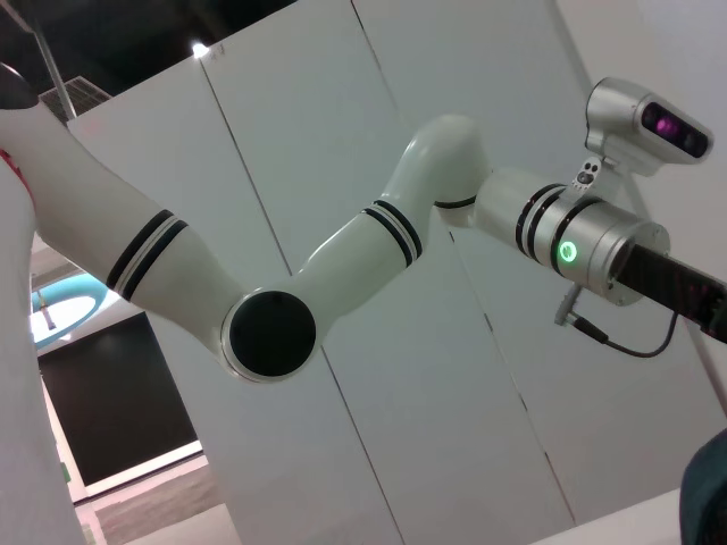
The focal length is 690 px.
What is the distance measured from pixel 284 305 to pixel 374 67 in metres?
0.906

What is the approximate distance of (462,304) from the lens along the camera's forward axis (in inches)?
53.28

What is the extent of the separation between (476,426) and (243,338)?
0.847 meters

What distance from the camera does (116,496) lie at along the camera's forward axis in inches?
177.59

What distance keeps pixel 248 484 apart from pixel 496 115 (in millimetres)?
901

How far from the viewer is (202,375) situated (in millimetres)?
1438

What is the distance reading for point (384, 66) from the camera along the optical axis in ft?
4.572

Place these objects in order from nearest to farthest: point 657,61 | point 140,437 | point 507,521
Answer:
point 657,61
point 507,521
point 140,437

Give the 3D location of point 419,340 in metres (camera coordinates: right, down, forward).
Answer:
(0.097, 0.130, 1.366)

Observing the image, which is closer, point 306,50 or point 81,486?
point 306,50

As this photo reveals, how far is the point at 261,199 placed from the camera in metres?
1.428

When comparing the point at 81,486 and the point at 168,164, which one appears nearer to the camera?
the point at 168,164

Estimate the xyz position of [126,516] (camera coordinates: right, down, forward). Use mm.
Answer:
(-1520, 1501, 4315)

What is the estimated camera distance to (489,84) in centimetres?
136.4

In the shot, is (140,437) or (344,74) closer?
(344,74)

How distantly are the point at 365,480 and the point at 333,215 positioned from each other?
0.540m

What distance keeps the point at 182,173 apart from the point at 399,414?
675 millimetres

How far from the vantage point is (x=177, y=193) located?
1451mm

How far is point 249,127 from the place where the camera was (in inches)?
56.36

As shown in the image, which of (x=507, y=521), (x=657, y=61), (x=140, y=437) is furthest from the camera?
(x=140, y=437)

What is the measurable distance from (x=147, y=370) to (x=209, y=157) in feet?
11.068

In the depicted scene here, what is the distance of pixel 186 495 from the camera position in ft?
14.006

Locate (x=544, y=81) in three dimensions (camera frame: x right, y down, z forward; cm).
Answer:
(33.8, -37.8, 134.7)
